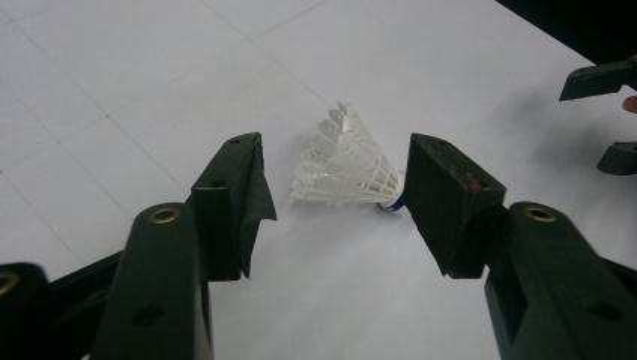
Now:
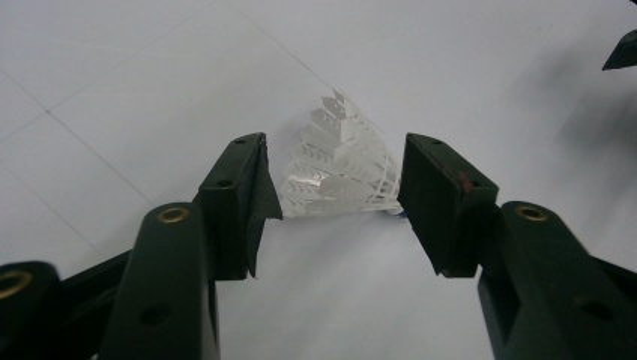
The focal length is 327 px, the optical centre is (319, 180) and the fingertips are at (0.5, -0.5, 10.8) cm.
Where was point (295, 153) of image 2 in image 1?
[304, 158]
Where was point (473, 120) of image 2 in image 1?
[456, 141]
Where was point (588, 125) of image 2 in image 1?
[556, 151]
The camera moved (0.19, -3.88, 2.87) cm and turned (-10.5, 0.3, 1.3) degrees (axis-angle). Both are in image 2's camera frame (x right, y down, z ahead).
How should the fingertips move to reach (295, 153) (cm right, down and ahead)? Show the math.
In image 1: (304, 158)
Lens distortion: small
Without the rotation = (304, 158) rotated by (10.5, -0.3, -1.3) degrees = (301, 97)
Disparity in y = 97 − 153 = -56 px
Pixels from centre = 97 − 180 = -83 px
Depth = (focal length × move down − pixels from centre × move ahead) / disparity = (327 × (-3.88) − (-83) × 2.87) / (-56) = (-1268.76 − (-238.21)) / (-56) = -1030.55 / (-56) = 18.4 cm
Right of the camera = (x − centre x) × depth / focal length = (295 − 319) × 18.4 / 327 = -1.4 cm
Down from the camera = (y − centre y) × depth / focal length = (153 − 180) × 18.4 / 327 = -1.5 cm
From the fingertips = (right, down, depth) − fingertips = (-1.4, -1.5, 18.4) − (0.5, -0.5, 10.8) = (-1.9, -1.0, 7.6) cm
Between the fingers? no
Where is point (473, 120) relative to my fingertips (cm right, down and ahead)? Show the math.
In image 1: (456, 141)
Lens distortion: small
Without the rotation = (456, 141) rotated by (10.5, -0.3, -1.3) degrees = (458, 75)
Disparity in y = 75 − 120 = -45 px
Pixels from centre = 75 − 180 = -105 px
Depth = (focal length × move down − pixels from centre × move ahead) / disparity = (327 × (-3.88) − (-105) × 2.87) / (-45) = (-1268.76 − (-301.35)) / (-45) = -967.41 / (-45) = 21.5 cm
Right of the camera = (x − centre x) × depth / focal length = (473 − 319) × 21.5 / 327 = 10.1 cm
Down from the camera = (y − centre y) × depth / focal length = (120 − 180) × 21.5 / 327 = -3.9 cm
From the fingertips = (right, down, depth) − fingertips = (10.1, -3.9, 21.5) − (0.5, -0.5, 10.8) = (9.6, -3.4, 10.7) cm
Between the fingers? no
